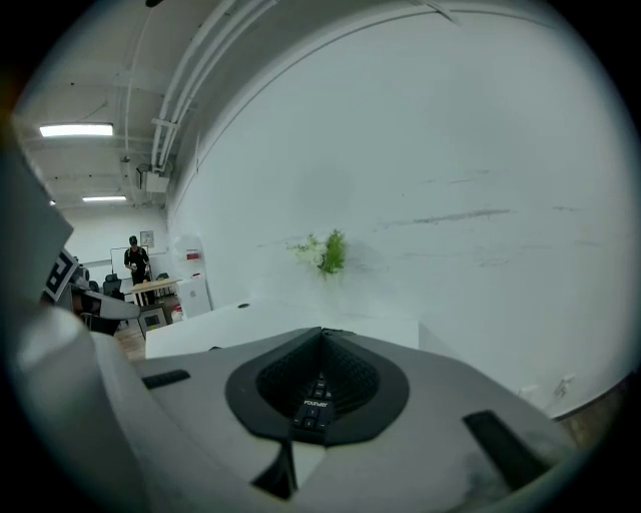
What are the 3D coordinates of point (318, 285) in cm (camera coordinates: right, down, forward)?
(-1.0, 13.2, 59.6)

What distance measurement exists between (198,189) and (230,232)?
104.4 cm

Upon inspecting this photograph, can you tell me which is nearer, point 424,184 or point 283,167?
point 424,184

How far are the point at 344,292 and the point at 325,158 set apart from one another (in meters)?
0.508

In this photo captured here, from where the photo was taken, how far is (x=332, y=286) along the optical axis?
0.565 meters

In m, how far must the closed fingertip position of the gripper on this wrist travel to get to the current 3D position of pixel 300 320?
0.500

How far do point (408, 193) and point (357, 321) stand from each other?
44.3cm

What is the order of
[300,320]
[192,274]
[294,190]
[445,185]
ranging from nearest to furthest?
[445,185] → [300,320] → [294,190] → [192,274]

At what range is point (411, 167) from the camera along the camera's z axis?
1.246 feet

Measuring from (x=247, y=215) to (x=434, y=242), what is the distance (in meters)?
0.895

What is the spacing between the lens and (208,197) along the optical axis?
1187mm

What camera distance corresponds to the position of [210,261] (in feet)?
4.110

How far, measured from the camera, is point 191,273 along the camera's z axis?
1324 mm

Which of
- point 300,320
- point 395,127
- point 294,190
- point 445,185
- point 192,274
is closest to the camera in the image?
point 445,185

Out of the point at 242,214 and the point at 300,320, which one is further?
the point at 242,214

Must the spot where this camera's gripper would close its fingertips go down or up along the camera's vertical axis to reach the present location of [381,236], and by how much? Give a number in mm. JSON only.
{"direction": "up", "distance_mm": 100}

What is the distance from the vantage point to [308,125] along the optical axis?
54.7 centimetres

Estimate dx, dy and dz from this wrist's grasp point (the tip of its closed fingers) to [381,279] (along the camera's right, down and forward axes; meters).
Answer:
(0.199, 0.034, 0.359)

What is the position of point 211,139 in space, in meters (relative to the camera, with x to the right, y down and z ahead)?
(-1.158, -1.188, 1.168)

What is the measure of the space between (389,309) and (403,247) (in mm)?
205

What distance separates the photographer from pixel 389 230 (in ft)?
1.442

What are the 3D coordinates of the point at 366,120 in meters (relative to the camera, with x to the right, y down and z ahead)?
(0.157, -0.464, 0.424)

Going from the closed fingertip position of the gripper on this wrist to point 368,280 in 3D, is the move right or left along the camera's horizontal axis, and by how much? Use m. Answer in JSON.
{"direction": "right", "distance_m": 0.163}

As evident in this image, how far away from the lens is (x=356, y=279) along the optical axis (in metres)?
0.512

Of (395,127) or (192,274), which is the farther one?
(192,274)

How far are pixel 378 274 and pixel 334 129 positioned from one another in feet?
1.839

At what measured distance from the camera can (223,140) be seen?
997mm
